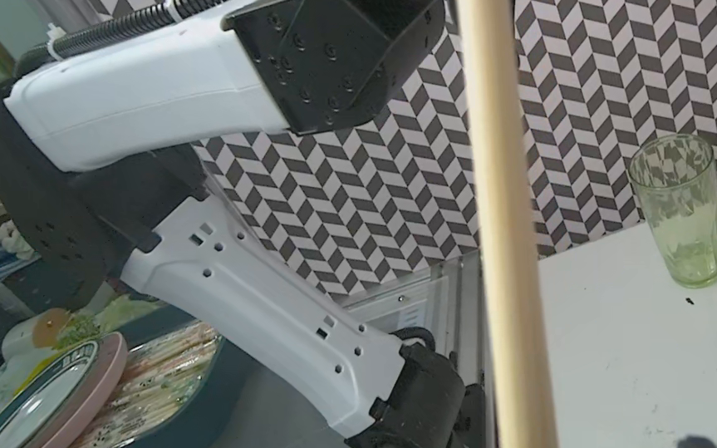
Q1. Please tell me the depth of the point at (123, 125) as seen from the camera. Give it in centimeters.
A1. From where the picture was taken, the point at (123, 125) is about 33 cm away.

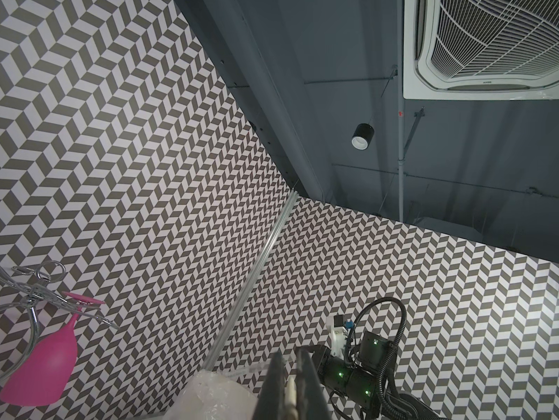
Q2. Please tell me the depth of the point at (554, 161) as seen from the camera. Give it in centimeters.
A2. From where the picture was taken, the point at (554, 161) is about 187 cm away.

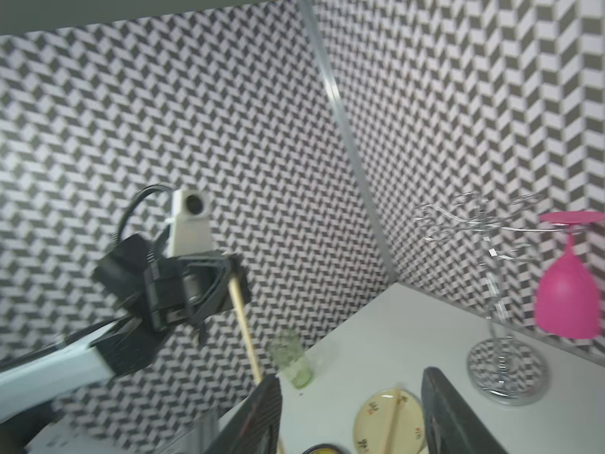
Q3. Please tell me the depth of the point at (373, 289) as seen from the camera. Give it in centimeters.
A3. From where the picture was taken, the point at (373, 289) is about 96 cm away.

